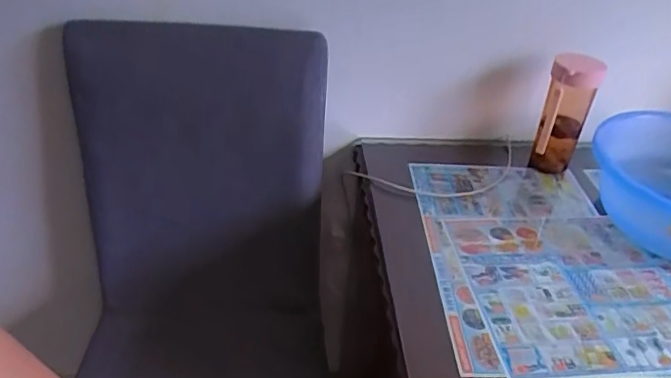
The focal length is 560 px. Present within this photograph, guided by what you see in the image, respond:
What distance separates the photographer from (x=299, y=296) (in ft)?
3.856

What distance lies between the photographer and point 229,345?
130.3 centimetres

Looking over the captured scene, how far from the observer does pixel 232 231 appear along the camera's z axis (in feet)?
3.969

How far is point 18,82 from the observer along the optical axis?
1018mm

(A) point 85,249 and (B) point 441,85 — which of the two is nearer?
(B) point 441,85

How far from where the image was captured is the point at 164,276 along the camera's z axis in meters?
1.297

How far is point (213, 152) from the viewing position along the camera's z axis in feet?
3.617

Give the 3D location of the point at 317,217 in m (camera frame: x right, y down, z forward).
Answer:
(-0.035, 0.054, 1.076)

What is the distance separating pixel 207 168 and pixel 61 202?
27.9 centimetres

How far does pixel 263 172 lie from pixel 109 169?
13.35 inches

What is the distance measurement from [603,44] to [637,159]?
0.232m

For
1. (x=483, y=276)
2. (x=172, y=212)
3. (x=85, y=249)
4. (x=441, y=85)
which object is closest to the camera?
(x=483, y=276)

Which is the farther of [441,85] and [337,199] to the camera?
[337,199]

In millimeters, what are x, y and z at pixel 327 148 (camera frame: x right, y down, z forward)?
(-18, -95, 1303)

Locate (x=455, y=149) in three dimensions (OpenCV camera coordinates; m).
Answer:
(0.254, -0.083, 1.186)

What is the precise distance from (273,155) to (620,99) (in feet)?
2.350

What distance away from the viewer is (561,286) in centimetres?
78.2

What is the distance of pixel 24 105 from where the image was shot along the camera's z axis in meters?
1.029

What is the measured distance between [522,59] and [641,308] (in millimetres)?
450

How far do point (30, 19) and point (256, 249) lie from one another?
1.957ft

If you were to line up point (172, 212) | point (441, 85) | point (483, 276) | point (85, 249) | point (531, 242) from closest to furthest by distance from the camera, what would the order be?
point (483, 276) → point (531, 242) → point (441, 85) → point (85, 249) → point (172, 212)

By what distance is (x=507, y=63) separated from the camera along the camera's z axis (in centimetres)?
96.5

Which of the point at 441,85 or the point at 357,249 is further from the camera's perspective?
the point at 357,249
